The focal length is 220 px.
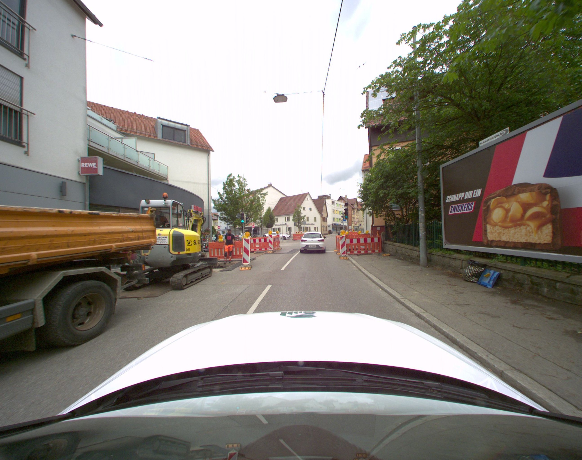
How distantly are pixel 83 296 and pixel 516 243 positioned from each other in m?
8.23

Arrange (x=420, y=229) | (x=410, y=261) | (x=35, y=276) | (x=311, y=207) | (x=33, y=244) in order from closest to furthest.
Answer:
1. (x=33, y=244)
2. (x=35, y=276)
3. (x=420, y=229)
4. (x=410, y=261)
5. (x=311, y=207)

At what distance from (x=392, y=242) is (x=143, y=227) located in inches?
430

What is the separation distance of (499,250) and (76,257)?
27.4 feet

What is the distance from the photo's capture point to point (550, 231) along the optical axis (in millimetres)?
4218

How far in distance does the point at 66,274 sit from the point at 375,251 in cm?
1200

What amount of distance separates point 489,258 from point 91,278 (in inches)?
357

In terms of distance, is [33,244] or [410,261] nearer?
[33,244]

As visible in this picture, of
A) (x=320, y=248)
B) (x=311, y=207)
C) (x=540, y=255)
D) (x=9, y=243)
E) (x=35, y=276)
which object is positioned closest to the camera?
(x=9, y=243)

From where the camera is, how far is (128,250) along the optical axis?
417cm

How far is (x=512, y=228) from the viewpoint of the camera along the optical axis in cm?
498

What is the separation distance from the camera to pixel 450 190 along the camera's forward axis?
6948 millimetres

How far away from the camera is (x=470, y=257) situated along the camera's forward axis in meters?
6.22

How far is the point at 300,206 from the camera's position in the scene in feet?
159

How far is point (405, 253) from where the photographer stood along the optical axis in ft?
33.4

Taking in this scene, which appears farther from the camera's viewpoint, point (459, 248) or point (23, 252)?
point (459, 248)

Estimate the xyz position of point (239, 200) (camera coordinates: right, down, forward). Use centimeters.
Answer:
(-652, -323, 2540)

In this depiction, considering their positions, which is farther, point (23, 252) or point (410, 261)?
point (410, 261)

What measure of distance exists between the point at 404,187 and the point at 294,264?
6034mm

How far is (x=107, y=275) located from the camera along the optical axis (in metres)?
3.79

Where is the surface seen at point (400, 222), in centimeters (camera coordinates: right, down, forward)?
(520, -29, 1079)

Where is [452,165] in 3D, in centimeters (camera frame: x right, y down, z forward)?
(494, -195, 685)

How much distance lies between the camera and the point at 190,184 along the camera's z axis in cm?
2225
